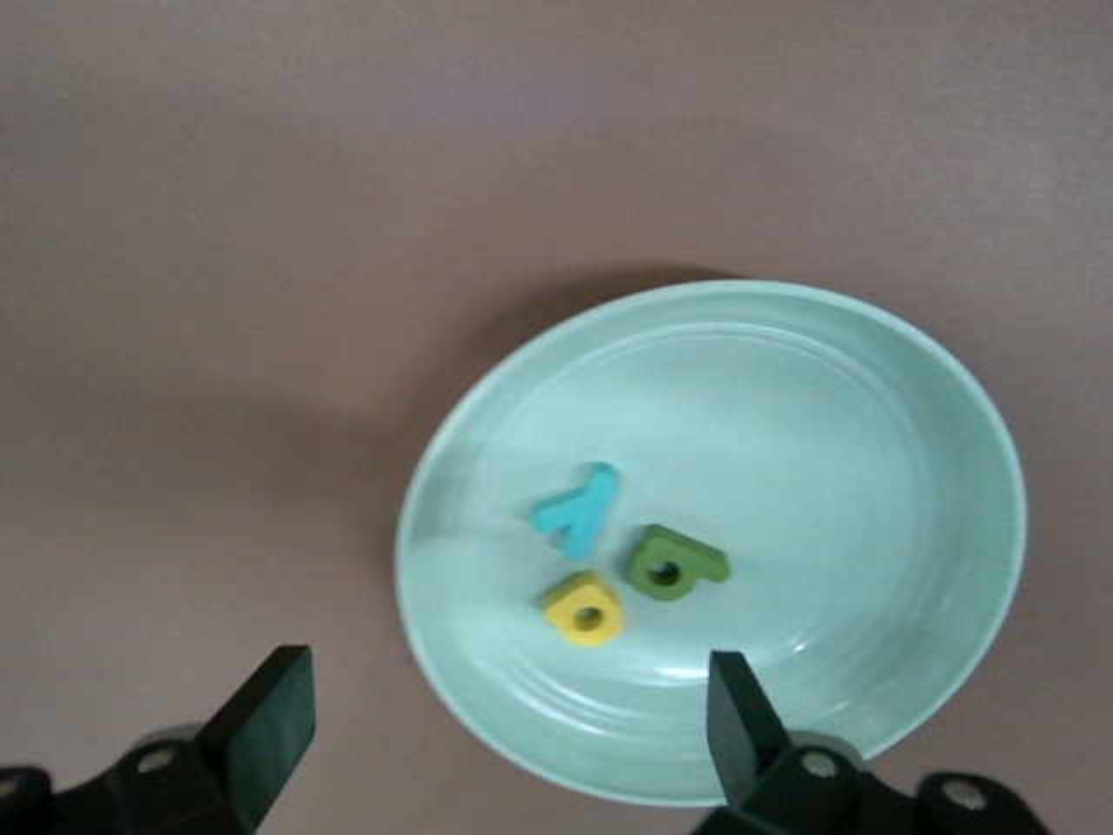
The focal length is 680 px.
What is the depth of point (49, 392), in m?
0.22
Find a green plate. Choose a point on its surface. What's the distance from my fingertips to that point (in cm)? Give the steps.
Where the fingertips would meet: at (516, 665), depth ≈ 16.4 cm
Green plate: at (786, 425), depth ≈ 21.7 cm
Ahead = object depth − fingertip depth = 21.7 − 16.4 = 5.3 cm
Right of the fingertips ≈ 8.4 cm
Down from the fingertips ≈ -5.8 cm
Total distance = √(ahead² + right² + down²) = √(5.3² + 8.4² + (-5.8)²) = 11.5 cm
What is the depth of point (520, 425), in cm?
21.1
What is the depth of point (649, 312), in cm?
18.7
